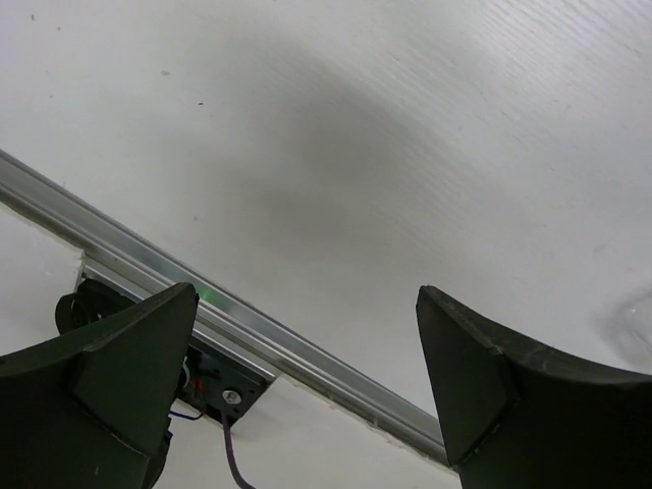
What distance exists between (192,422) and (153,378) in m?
0.37

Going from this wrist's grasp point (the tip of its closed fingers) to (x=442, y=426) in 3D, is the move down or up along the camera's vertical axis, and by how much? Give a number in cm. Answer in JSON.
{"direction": "down", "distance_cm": 3.6}

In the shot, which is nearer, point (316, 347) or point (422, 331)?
point (422, 331)

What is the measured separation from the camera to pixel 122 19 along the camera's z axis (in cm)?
24.3

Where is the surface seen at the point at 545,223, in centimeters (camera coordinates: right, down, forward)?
(14.5, -1.6, 25.2)

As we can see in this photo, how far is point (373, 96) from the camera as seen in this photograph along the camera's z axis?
23.6 cm

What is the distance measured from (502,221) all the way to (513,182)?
0.03m

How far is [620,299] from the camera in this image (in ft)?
0.88

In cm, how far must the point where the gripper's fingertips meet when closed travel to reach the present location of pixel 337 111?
14.0

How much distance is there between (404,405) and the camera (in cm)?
36.5

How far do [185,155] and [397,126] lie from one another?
148mm

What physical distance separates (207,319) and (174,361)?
0.789 ft

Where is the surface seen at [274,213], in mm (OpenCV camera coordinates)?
(-32, -25, 291)

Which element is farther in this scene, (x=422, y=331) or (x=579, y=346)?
(x=579, y=346)

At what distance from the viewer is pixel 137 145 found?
286 mm

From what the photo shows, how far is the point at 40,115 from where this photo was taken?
0.29 m

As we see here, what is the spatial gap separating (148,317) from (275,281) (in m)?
0.21

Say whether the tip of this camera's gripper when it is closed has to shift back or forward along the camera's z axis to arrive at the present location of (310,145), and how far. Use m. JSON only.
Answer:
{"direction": "forward", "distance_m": 0.110}

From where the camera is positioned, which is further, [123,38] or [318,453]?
[318,453]

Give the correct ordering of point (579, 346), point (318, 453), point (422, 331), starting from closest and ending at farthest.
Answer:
1. point (422, 331)
2. point (579, 346)
3. point (318, 453)

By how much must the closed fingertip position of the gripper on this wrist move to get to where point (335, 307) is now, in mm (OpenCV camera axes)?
(19, 31, 174)

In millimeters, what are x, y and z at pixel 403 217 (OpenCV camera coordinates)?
(58, -21, 271)

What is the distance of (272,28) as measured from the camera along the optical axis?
0.23 metres

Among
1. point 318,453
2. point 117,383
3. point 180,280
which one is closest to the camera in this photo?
point 117,383

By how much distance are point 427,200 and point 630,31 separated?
129 mm

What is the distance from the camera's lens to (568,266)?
0.865ft

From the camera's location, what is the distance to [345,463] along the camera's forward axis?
0.42 meters
